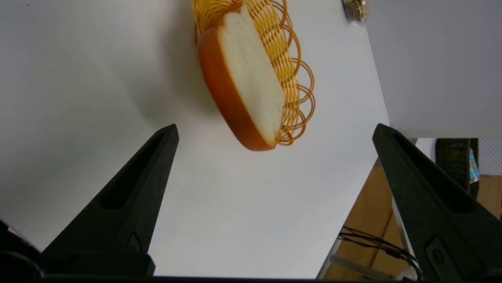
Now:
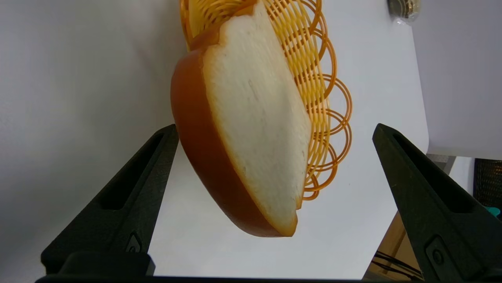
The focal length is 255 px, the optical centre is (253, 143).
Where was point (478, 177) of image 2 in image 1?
[439, 161]
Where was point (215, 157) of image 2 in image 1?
[225, 85]
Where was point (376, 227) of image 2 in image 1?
[347, 193]
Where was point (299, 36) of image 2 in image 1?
[272, 30]
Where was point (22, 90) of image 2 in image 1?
[91, 62]
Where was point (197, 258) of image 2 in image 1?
[205, 195]
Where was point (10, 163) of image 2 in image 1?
[84, 109]
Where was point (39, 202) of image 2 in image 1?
[101, 138]
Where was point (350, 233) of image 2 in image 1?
[325, 195]
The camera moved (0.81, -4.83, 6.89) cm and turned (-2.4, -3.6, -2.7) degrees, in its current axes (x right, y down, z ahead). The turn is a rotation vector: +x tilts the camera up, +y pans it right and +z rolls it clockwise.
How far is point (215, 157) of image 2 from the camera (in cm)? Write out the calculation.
Match in image 1: (225, 85)
Lens distortion: small
With the camera's turn undone = (225, 85) rotated by (2.4, 3.6, 2.7) degrees = (244, 73)
Disparity in y = 73 - 157 = -84 px
Pixels from centre = 73 - 143 = -70 px
Depth = (focal length × move down - pixels from centre × move ahead) / disparity = (255 × (-4.83) - (-70) × 6.89) / (-84) = (-1231.65 - (-482.3)) / (-84) = -749.35 / (-84) = 8.9 cm
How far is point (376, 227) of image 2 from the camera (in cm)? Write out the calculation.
Match in image 1: (347, 193)
Lens distortion: small
With the camera's turn undone = (347, 193) rotated by (2.4, 3.6, 2.7) degrees = (363, 188)
Disparity in y = 188 - 227 = -39 px
Pixels from centre = 188 - 143 = 45 px
Depth = (focal length × move down - pixels from centre × move ahead) / disparity = (255 × (-4.83) - 45 × 6.89) / (-39) = (-1231.65 - 310.05) / (-39) = -1541.7 / (-39) = 39.5 cm
